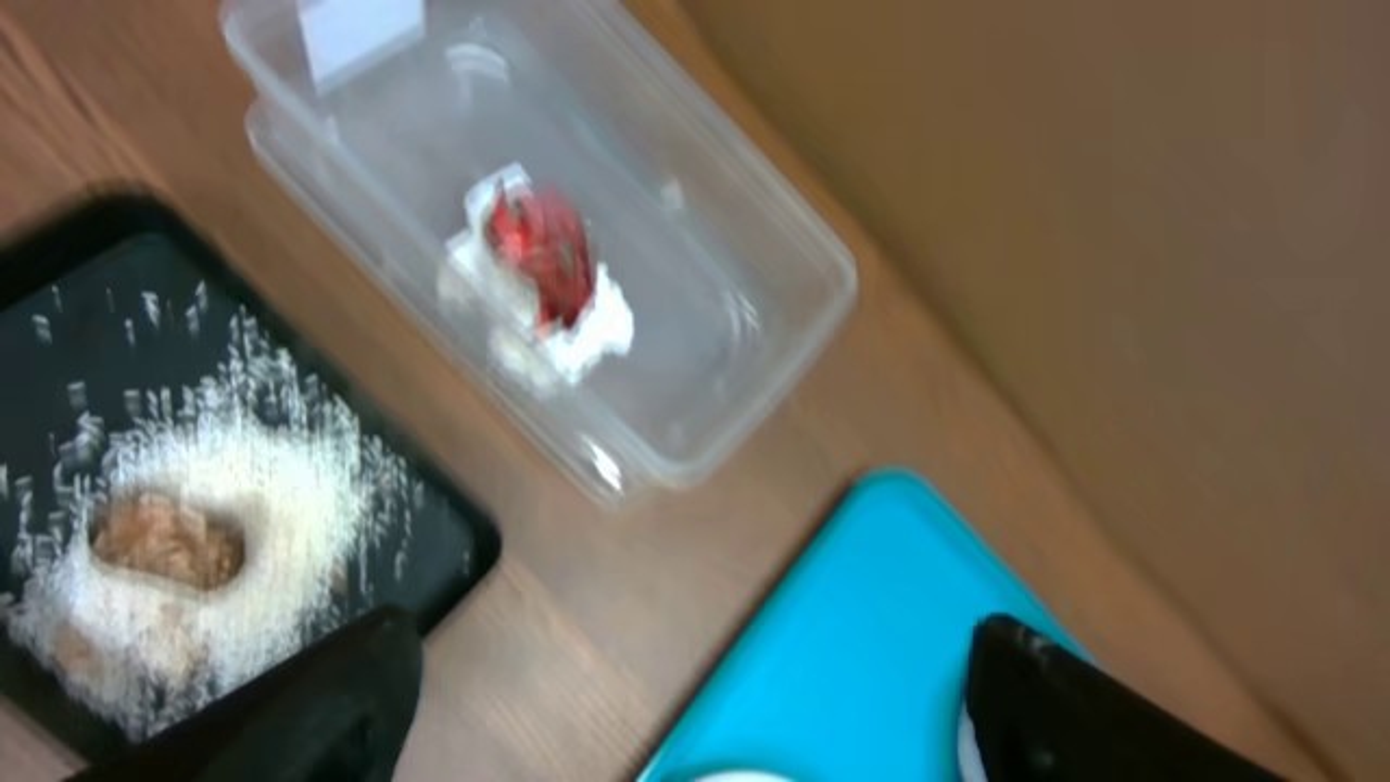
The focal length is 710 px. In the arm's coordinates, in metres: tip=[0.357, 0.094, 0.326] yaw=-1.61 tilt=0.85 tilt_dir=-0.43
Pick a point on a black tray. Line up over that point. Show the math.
Black tray: at (118, 248)
Going straight down, the gripper lands at: (450, 618)
Offset right in the image ~ -0.188 m
Offset up in the image ~ 0.181 m
Image right, in the arm's axes = (cos(yaw), sin(yaw)) = (cos(-1.61), sin(-1.61)) = (-0.039, -0.999)
Image up, in the arm's axes = (-sin(yaw), cos(yaw)) = (0.999, -0.039)
Move = offset right * image right + offset up * image up = -0.188 * (-0.039, -0.999) + 0.181 * (0.999, -0.039) = (0.188, 0.181) m
Goal = tip + move = (0.357, 0.094) + (0.188, 0.181) = (0.545, 0.275) m
Distance to move = sqrt(0.188**2 + 0.181**2) = 0.261 m
Lined up already (within 0.02 m)? 0.261 >= 0.02, so no
